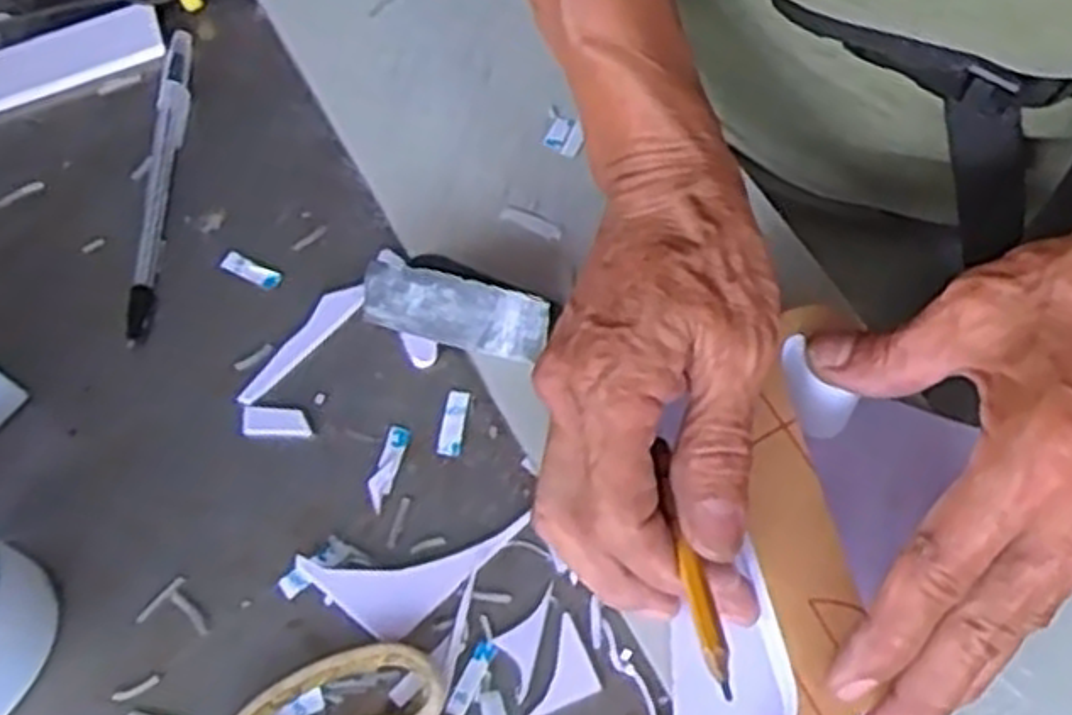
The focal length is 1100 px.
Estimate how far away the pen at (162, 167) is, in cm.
45.8
